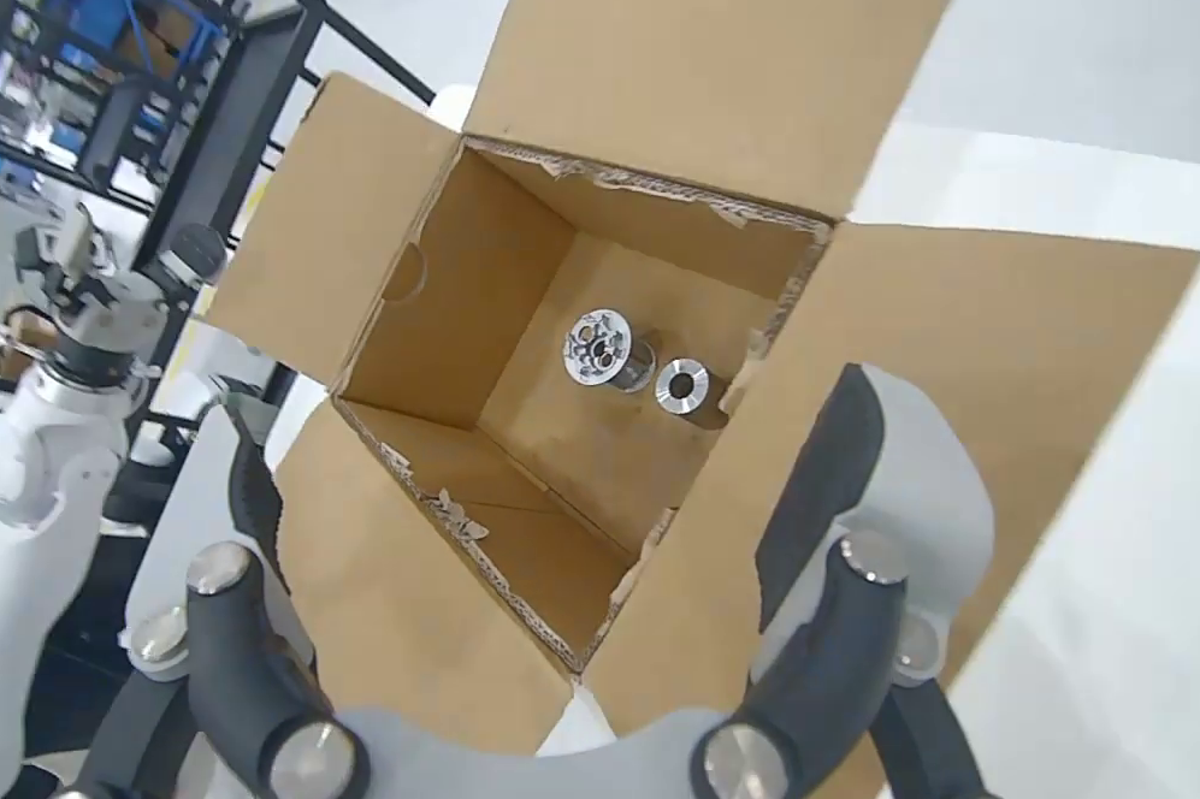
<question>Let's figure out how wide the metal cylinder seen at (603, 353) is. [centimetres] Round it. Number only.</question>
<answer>7</answer>
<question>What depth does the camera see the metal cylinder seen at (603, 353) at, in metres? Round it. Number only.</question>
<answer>0.44</answer>
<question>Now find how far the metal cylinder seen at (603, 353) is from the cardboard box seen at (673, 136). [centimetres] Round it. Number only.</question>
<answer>18</answer>
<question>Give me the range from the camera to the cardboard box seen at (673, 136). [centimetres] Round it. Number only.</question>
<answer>31</answer>
